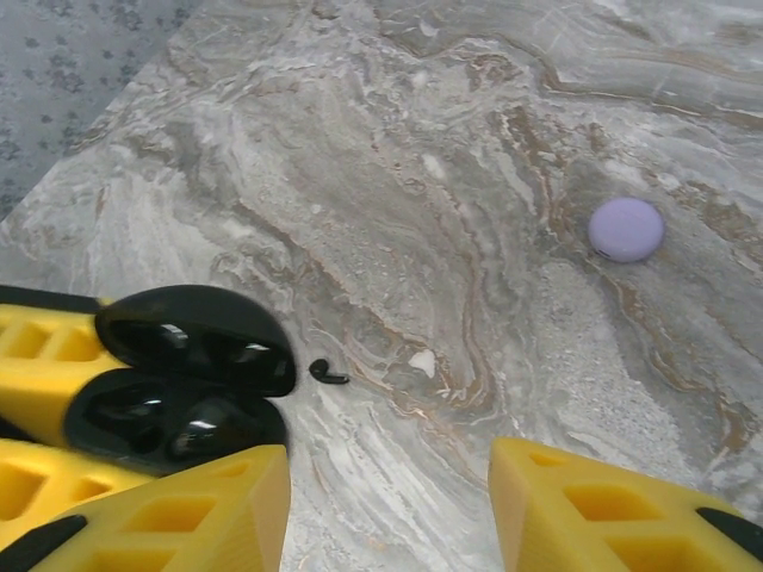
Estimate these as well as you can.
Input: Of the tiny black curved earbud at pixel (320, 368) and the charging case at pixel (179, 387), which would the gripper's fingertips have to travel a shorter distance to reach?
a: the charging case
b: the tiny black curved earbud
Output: a
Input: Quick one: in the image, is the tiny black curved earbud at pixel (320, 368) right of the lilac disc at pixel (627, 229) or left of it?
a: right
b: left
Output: b
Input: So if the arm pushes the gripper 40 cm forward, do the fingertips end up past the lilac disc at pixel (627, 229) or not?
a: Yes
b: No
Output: a
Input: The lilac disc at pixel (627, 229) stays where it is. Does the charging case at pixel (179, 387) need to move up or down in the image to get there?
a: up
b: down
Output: a
